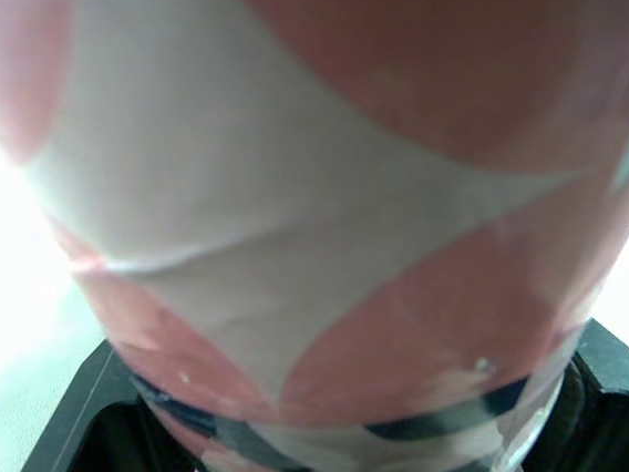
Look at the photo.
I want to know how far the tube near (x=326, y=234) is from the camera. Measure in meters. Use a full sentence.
Measured from the camera, the tube near (x=326, y=234) is 0.053 meters away.
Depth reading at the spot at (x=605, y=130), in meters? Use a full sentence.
The spot at (x=605, y=130) sits 0.053 meters from the camera.
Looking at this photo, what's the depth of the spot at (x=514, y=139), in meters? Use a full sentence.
The spot at (x=514, y=139) sits 0.050 meters from the camera.
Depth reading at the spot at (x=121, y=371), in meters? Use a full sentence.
The distance between the lens and the spot at (x=121, y=371) is 0.067 meters.
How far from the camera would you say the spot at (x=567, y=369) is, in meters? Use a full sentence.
Measured from the camera, the spot at (x=567, y=369) is 0.066 meters away.
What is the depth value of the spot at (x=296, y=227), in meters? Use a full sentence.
The camera's distance to the spot at (x=296, y=227) comes out to 0.053 meters.
